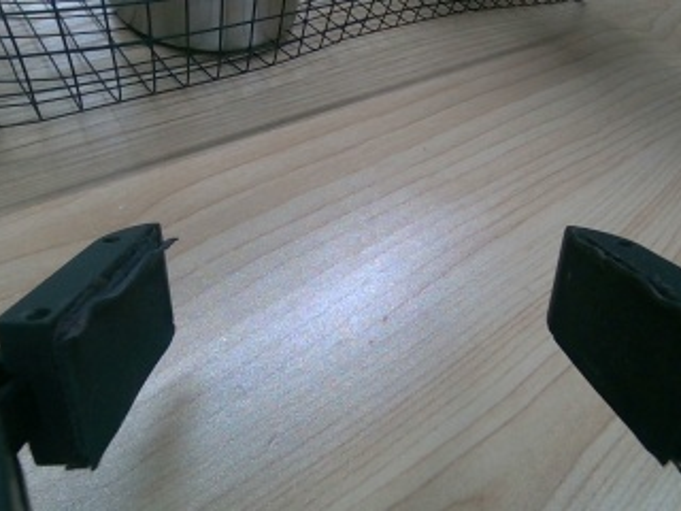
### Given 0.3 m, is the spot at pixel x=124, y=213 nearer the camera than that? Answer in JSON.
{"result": true}

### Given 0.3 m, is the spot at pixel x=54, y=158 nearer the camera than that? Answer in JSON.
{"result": true}

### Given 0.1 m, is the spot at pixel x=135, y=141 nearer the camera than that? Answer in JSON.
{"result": false}

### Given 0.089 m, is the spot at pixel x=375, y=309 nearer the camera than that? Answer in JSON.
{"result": false}

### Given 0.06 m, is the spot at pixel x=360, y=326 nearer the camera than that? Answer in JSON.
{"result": false}

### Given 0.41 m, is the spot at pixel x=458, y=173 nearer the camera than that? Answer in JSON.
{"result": true}

